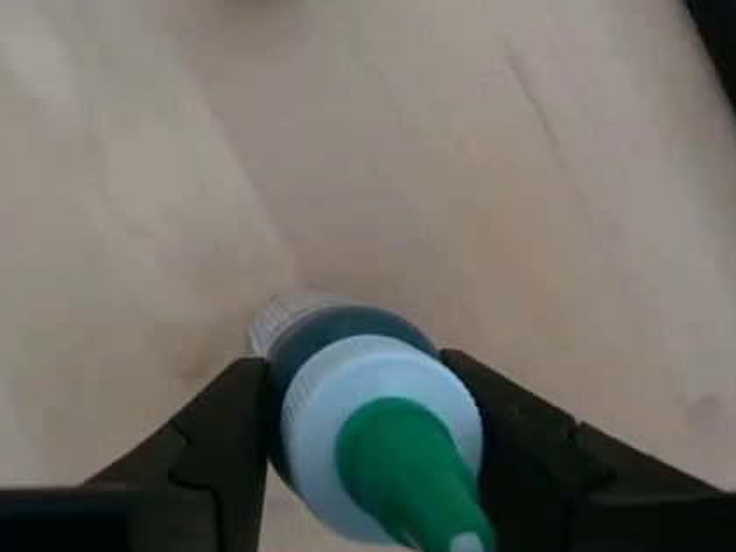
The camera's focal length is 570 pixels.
Operator: Of the two, the green-tipped bottle located at (x=360, y=417) and the point at (x=573, y=132), which one is farther back? Answer in a sentence.
Robot: That's the point at (x=573, y=132).
